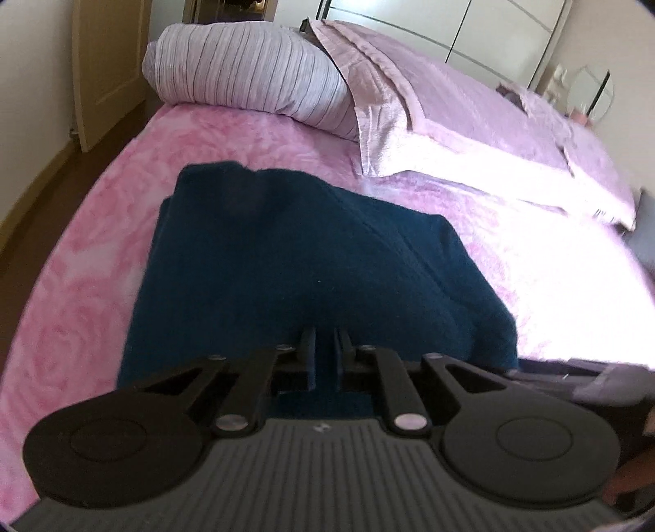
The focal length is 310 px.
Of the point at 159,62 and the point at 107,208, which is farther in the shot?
the point at 159,62

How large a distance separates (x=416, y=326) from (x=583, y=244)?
2.557 feet

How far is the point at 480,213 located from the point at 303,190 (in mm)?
408

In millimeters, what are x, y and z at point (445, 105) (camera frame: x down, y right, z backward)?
(-260, 202, -426)

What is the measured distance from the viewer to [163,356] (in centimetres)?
13.6

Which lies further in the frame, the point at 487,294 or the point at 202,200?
the point at 487,294

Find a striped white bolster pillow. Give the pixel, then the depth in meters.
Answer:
(249, 77), 0.408 meters

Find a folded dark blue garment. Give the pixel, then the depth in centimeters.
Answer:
(303, 262), 19.0 centimeters

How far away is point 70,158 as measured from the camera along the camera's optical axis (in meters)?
1.01

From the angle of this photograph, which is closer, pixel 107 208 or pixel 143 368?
pixel 143 368

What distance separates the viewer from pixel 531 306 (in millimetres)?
364

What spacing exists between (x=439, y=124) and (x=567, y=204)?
0.55 metres

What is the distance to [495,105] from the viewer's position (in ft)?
1.68

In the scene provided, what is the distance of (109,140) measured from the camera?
1.16 metres

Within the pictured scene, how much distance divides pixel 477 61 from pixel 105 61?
2260 mm

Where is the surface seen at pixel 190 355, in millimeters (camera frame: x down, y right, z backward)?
(45, -66, -140)

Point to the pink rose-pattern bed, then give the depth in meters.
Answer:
(82, 295), 0.185 meters

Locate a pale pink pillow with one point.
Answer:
[450,110]

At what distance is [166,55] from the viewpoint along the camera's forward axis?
0.35m

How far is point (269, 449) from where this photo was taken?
5.3 cm

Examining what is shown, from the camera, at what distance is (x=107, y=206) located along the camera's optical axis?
250mm
